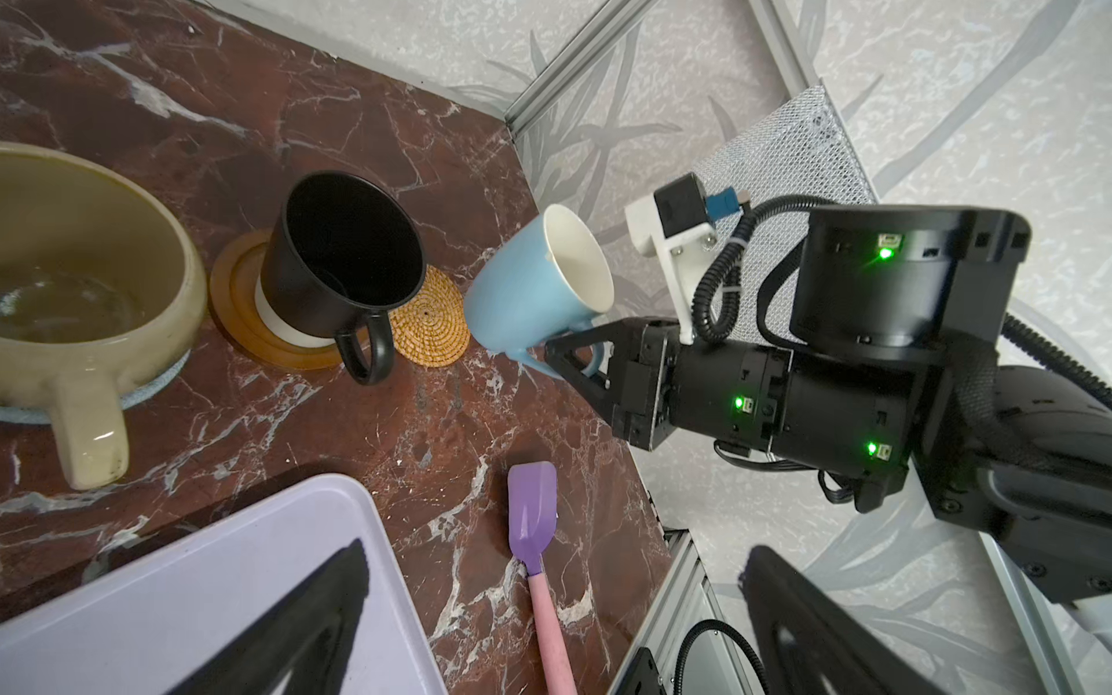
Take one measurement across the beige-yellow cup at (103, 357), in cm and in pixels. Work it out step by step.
Real size ≈ 13.1 cm
Edge pixels: (103, 167), (103, 485)
Size in the image = 485 − 167 = 318 px
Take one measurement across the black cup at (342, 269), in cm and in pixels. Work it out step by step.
Real size ≈ 10.4 cm
Edge pixels: (318, 336), (374, 185)
Size in the image = √((374 − 318)² + (336 − 185)²) = 161 px
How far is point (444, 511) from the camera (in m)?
0.35
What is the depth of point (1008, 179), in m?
0.40
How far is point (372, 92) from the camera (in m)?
0.44
